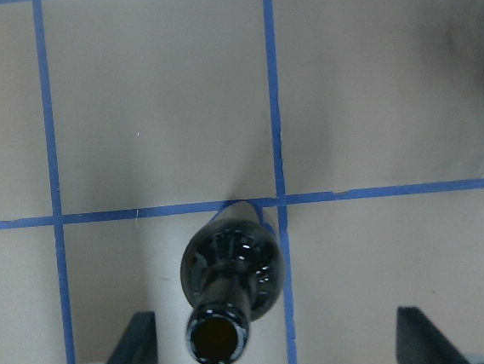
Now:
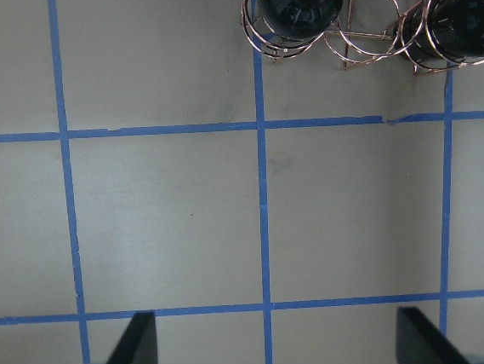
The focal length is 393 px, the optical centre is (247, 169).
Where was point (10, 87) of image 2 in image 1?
[172, 152]
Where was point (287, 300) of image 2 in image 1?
out of view
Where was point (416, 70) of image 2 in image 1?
out of view
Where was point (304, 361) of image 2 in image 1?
out of view
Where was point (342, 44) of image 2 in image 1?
out of view
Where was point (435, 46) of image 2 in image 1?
out of view
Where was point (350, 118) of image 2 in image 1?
out of view
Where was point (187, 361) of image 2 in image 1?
out of view
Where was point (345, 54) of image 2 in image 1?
out of view
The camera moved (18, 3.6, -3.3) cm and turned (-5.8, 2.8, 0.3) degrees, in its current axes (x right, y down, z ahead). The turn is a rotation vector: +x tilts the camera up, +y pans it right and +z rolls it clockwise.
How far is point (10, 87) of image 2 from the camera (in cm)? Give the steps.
Match in image 1: (172, 152)
Lens distortion: small
Corrected for the turn = (172, 152) rotated by (5.8, -2.8, -0.3) degrees = (151, 112)
Disparity in x = 151 - 10 = 141 px
Pixels from centre = 151 - 247 = -96 px
Depth = (focal length * move right - pixels from centre * move ahead) / disparity = (393 * 18 - (-96) * (-3.3)) / 141 = (7074 - 316.8) / 141 = 6757.2 / 141 = 47.9 cm
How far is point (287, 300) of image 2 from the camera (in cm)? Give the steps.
Match in image 1: out of view, so can't triangulate
Depth ~ 52.3 cm
